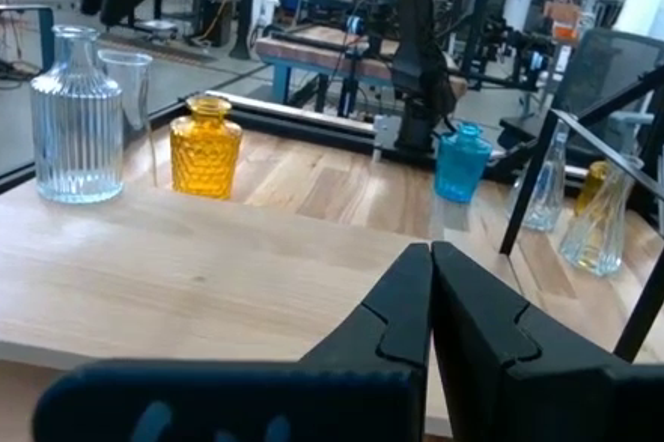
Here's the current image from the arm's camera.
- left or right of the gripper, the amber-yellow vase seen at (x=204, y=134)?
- Hmm, left.
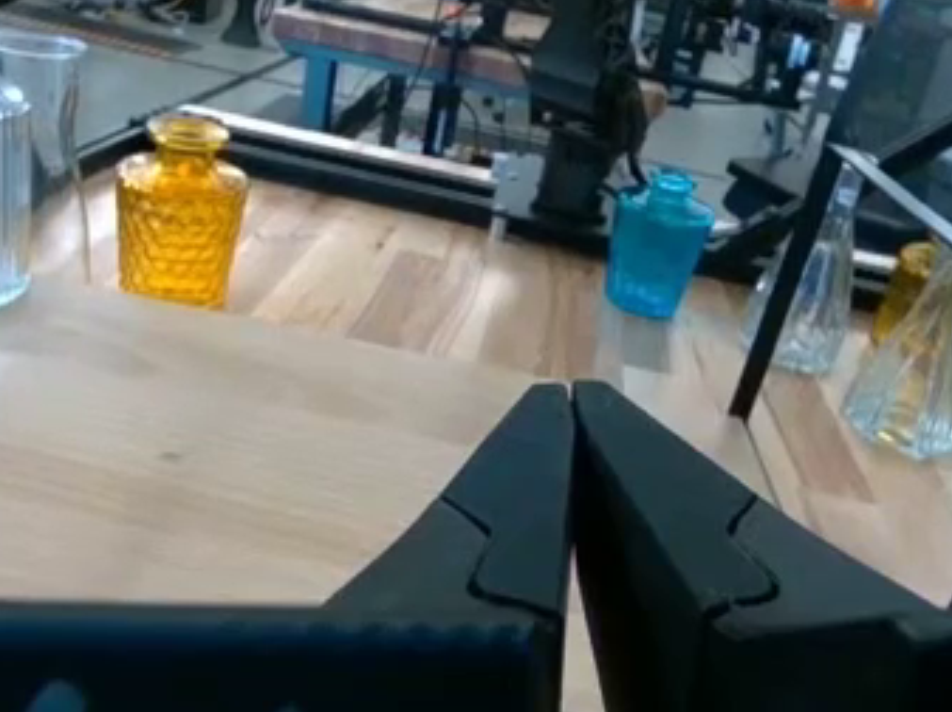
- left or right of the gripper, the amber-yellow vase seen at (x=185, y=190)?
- Hmm, left.
